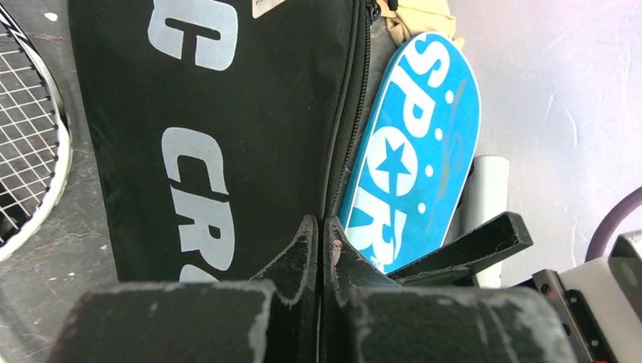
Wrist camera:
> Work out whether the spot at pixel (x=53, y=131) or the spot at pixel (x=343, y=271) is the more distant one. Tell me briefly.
It's the spot at pixel (x=53, y=131).
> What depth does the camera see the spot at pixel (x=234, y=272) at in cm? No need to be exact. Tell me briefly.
20 cm from the camera.
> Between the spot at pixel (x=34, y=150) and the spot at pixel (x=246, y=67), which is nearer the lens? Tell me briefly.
The closer one is the spot at pixel (x=246, y=67).
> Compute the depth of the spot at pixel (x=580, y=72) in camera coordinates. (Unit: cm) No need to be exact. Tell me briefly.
55 cm or so.
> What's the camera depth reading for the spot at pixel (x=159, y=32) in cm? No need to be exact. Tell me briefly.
It's roughly 19 cm from the lens.
